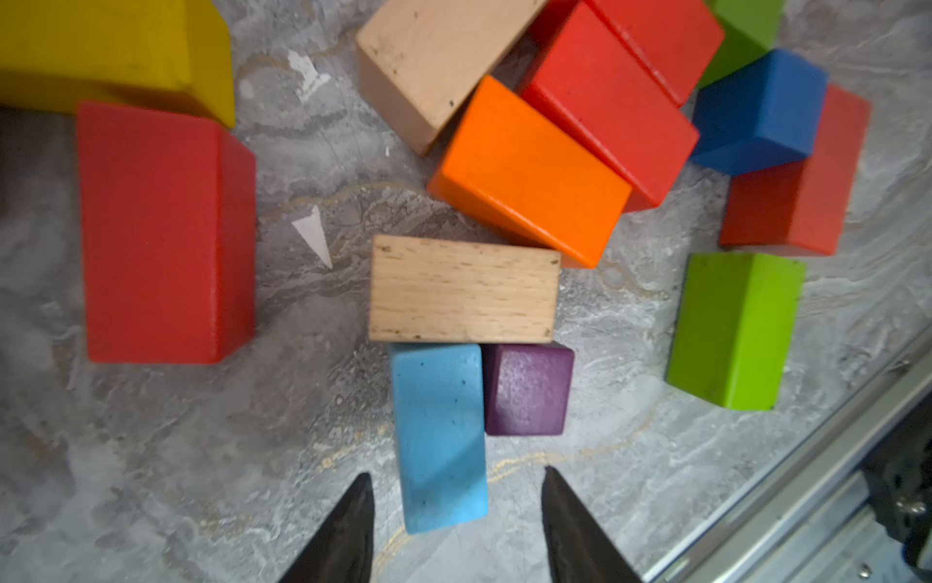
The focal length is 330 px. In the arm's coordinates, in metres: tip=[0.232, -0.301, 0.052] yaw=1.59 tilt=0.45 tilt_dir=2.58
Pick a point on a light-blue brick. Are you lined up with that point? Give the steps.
Light-blue brick: pixel (438, 434)
Spot straight below the gripper: (450, 465)
Gap right in the picture ≈ -0.004 m
Gap up in the picture ≈ 0.010 m
Picture right, in the arm's axes = (cos(yaw), sin(yaw)) = (cos(1.59), sin(1.59)) = (-0.019, 1.000)
Picture up, in the arm's axes = (-sin(yaw), cos(yaw)) = (-1.000, -0.019)
Move = gap right × picture right + gap up × picture up = -0.004 × (-0.019, 1.000) + 0.010 × (-1.000, -0.019) = (-0.010, -0.004) m
Goal = tip + move = (0.232, -0.301) + (-0.010, -0.004) = (0.222, -0.305) m
Length of the move = √((-0.010)² + (-0.004)²) = 0.011 m
Lined up (within 0.02 m)? 0.011 < 0.02, so yes
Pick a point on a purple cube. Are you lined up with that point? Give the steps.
Purple cube: pixel (526, 388)
Spot straight below the gripper: (450, 465)
Gap right in the picture ≈ 0.025 m
Gap up in the picture ≈ 0.022 m
Picture right, in the arm's axes = (cos(yaw), sin(yaw)) = (cos(1.59), sin(1.59)) = (-0.019, 1.000)
Picture up, in the arm's axes = (-sin(yaw), cos(yaw)) = (-1.000, -0.019)
Move = gap right × picture right + gap up × picture up = 0.025 × (-0.019, 1.000) + 0.022 × (-1.000, -0.019) = (-0.022, 0.025) m
Goal = tip + move = (0.232, -0.301) + (-0.022, 0.025) = (0.210, -0.276) m
Length of the move = √((-0.022)² + 0.025²) = 0.033 m
Lined up (within 0.02 m)? 0.033 ≥ 0.02, so no
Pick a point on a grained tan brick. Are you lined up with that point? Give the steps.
Grained tan brick: pixel (464, 290)
Spot straight below the gripper: (450, 465)
Gap right in the picture ≈ 0.004 m
Gap up in the picture ≈ 0.052 m
Picture right, in the arm's axes = (cos(yaw), sin(yaw)) = (cos(1.59), sin(1.59)) = (-0.019, 1.000)
Picture up, in the arm's axes = (-sin(yaw), cos(yaw)) = (-1.000, -0.019)
Move = gap right × picture right + gap up × picture up = 0.004 × (-0.019, 1.000) + 0.052 × (-1.000, -0.019) = (-0.052, 0.003) m
Goal = tip + move = (0.232, -0.301) + (-0.052, 0.003) = (0.180, -0.298) m
Length of the move = √((-0.052)² + 0.003²) = 0.052 m
Lined up (within 0.02 m)? 0.052 ≥ 0.02, so no
